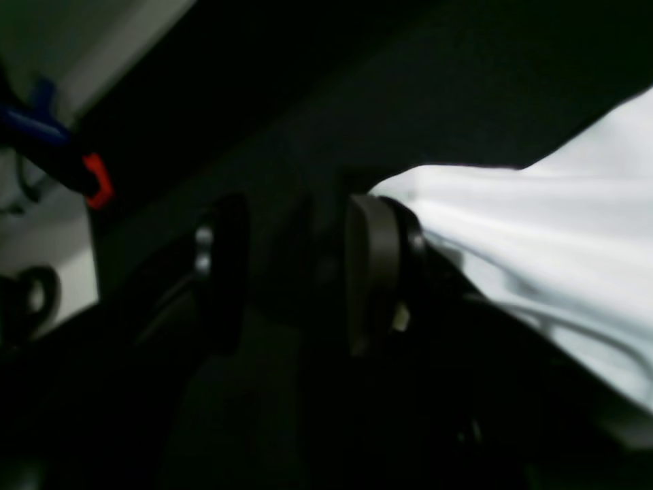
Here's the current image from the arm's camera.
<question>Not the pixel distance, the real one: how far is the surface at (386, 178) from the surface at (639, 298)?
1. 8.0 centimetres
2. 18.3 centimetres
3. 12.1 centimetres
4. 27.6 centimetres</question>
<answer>3</answer>
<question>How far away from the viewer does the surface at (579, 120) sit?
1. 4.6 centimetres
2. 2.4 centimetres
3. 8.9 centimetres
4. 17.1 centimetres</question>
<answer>4</answer>
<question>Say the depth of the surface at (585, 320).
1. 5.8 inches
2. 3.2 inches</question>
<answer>1</answer>
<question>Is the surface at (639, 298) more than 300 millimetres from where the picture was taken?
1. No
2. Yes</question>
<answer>1</answer>
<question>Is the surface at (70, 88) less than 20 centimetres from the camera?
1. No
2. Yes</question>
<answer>1</answer>
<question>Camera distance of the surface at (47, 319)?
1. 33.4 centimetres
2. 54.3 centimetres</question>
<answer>1</answer>
